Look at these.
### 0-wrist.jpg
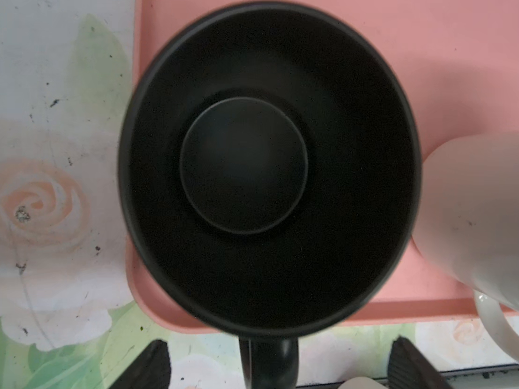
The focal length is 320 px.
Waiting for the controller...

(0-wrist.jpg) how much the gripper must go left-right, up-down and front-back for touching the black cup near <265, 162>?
6 mm left, 19 mm up, 96 mm forward
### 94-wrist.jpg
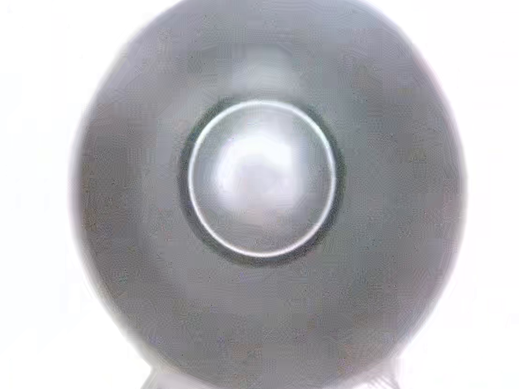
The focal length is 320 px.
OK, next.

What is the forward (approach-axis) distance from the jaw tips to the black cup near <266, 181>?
75 mm
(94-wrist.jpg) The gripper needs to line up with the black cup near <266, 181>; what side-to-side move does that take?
6 mm left
